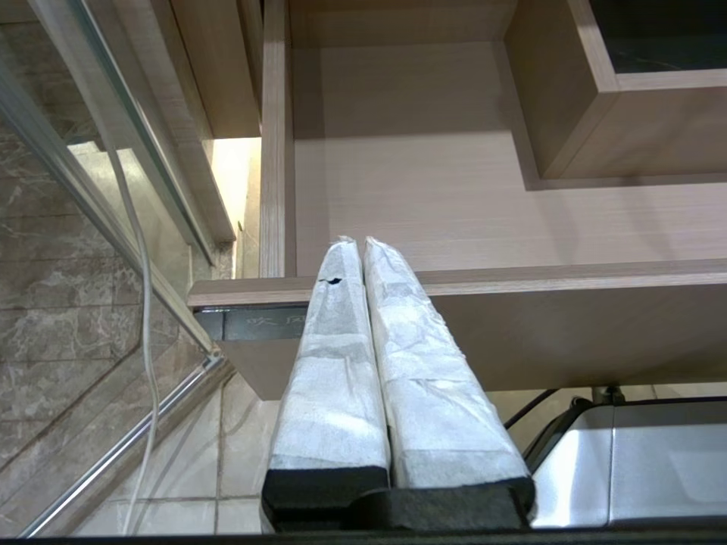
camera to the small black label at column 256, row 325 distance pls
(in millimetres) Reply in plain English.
The camera depth at the small black label at column 256, row 325 is 244 mm.

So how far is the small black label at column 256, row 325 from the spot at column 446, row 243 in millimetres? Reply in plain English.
The distance from the small black label at column 256, row 325 to the spot at column 446, row 243 is 243 mm.

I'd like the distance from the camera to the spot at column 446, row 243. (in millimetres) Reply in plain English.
The distance between the lens and the spot at column 446, row 243 is 444 mm.

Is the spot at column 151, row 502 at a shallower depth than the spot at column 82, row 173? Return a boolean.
False

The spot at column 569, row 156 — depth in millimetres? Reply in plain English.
Measured from the camera, the spot at column 569, row 156 is 456 mm away.

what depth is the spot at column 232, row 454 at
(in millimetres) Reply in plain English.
The distance between the lens and the spot at column 232, row 454 is 563 mm.

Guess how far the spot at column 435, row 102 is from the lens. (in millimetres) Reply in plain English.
The range from the camera to the spot at column 435, row 102 is 517 mm.

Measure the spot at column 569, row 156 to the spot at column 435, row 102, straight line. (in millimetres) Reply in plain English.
Taking depth into account, the spot at column 569, row 156 and the spot at column 435, row 102 are 144 mm apart.

